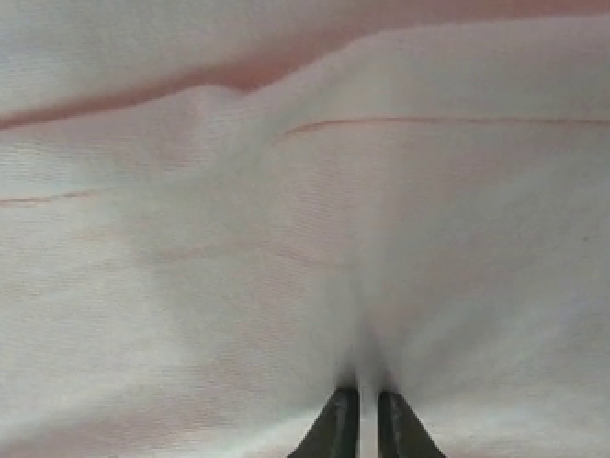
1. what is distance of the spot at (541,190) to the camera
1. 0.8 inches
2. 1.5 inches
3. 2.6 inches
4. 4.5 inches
4
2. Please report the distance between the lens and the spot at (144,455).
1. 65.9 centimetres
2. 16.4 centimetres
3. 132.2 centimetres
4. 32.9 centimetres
2
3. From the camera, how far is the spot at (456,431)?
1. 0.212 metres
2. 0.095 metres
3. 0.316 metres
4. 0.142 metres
4
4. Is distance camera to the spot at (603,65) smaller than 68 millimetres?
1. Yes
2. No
2
